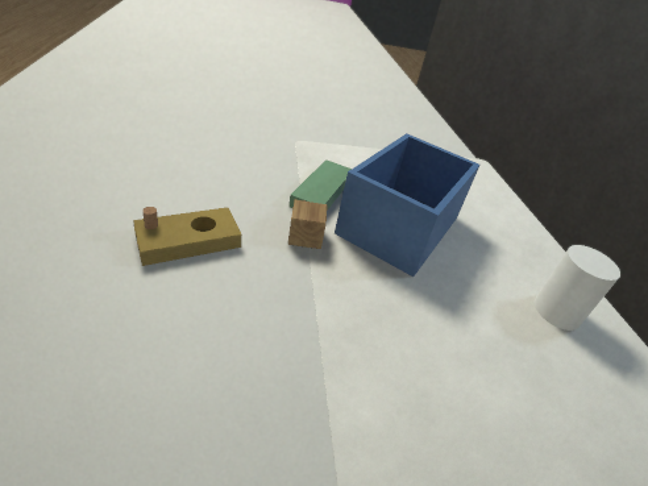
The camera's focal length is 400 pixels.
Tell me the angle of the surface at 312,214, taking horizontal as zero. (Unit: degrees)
1
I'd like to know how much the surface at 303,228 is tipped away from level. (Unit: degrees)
89
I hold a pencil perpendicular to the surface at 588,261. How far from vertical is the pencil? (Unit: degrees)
0
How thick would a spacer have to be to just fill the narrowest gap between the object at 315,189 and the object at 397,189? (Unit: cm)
2.1
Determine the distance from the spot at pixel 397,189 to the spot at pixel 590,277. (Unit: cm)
21.1
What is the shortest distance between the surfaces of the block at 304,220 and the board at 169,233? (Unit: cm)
3.8
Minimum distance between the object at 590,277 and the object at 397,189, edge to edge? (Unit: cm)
9.6
